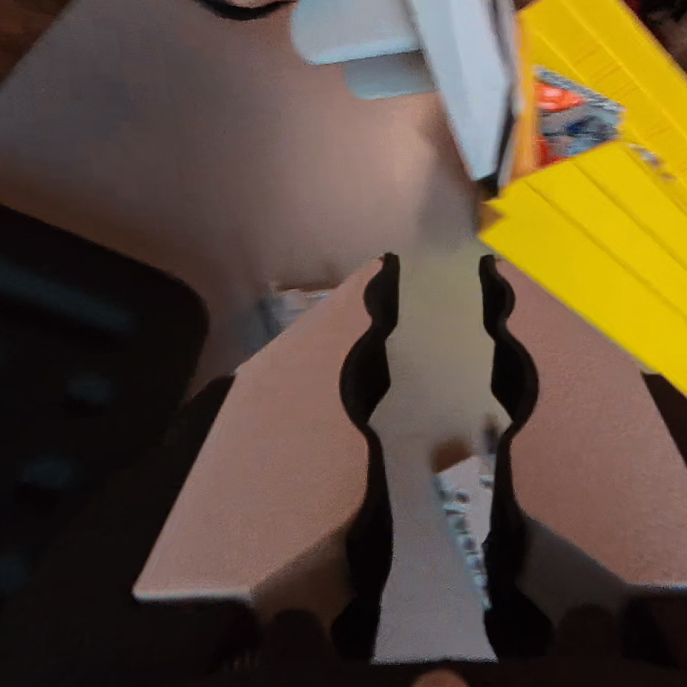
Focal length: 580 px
The 3D distance between point (x=543, y=354) and point (x=321, y=56) comes to 12.2 cm.
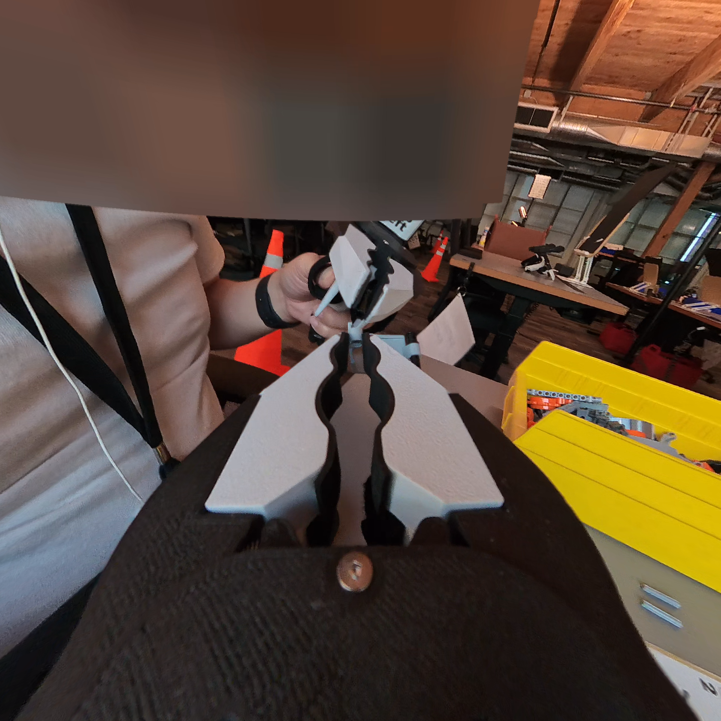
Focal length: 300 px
The 3D distance between point (x=334, y=360) and point (x=412, y=378) comes to 3.0 cm.
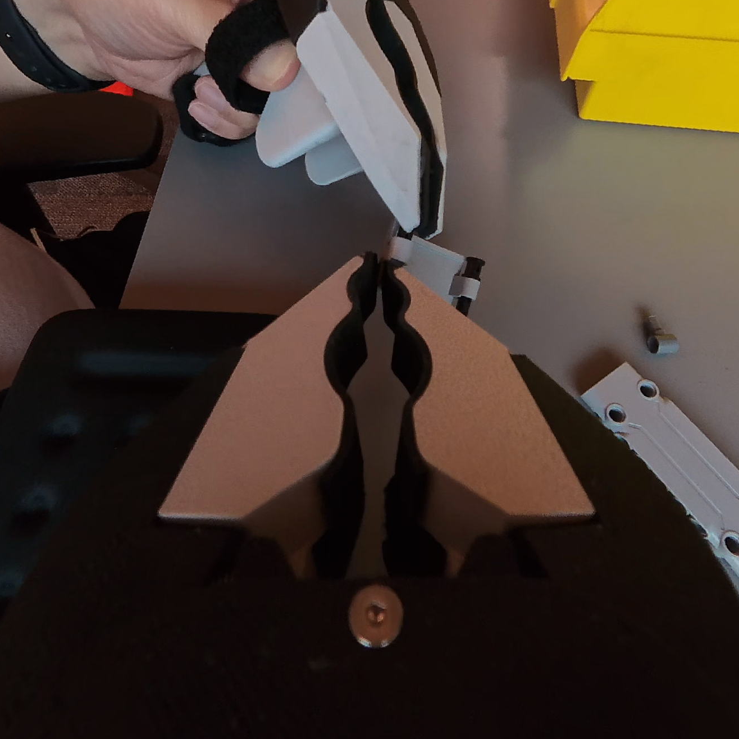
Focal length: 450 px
The 3D distance between point (x=612, y=448) and point (x=571, y=244) comes to 14.6 cm.
